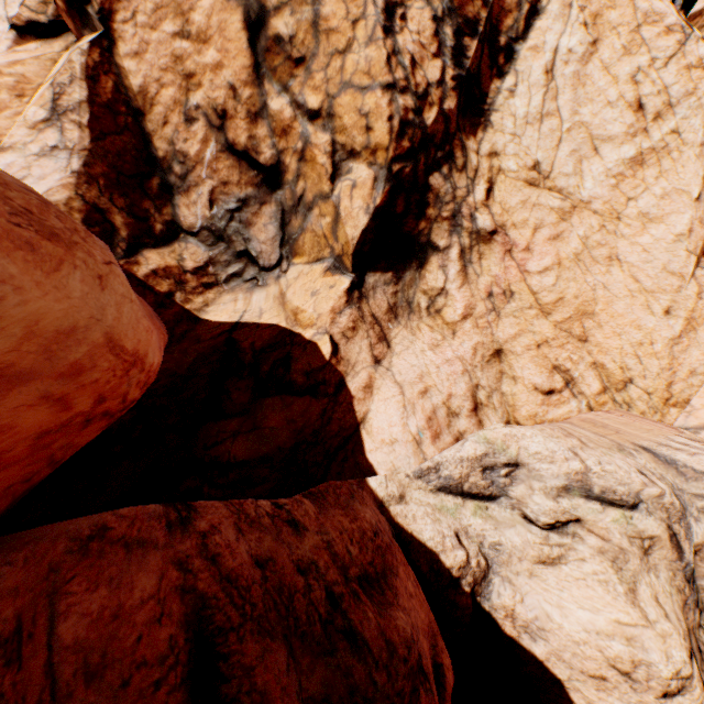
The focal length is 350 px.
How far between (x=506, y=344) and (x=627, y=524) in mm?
6170

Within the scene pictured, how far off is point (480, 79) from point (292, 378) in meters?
12.9

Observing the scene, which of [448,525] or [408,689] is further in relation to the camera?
[448,525]

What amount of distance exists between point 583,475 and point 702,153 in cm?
1417

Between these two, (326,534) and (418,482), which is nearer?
(326,534)

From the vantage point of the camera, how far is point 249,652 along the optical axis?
165 inches

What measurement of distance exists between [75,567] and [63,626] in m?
0.86

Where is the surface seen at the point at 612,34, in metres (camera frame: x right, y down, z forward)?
(9.75, -11.90, 13.20)

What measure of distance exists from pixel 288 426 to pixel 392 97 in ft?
33.8

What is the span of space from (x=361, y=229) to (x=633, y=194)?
10.5 m

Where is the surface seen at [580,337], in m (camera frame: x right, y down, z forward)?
(8.02, -0.52, 12.38)

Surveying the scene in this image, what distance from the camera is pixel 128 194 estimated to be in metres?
12.6

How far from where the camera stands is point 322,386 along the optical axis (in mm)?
10289

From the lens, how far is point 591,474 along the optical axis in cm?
792

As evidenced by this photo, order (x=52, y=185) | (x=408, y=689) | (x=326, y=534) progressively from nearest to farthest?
(x=408, y=689) → (x=326, y=534) → (x=52, y=185)

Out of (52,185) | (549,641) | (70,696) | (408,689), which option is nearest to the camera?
(70,696)

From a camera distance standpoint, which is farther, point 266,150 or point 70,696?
point 266,150

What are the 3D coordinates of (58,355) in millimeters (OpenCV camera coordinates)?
(-3422, 45, 4109)

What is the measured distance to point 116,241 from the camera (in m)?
11.8

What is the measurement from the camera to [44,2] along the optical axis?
1541 cm

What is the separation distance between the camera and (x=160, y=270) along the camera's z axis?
1266 cm

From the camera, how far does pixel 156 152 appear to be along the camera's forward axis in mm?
13375

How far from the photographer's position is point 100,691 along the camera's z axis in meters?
3.48
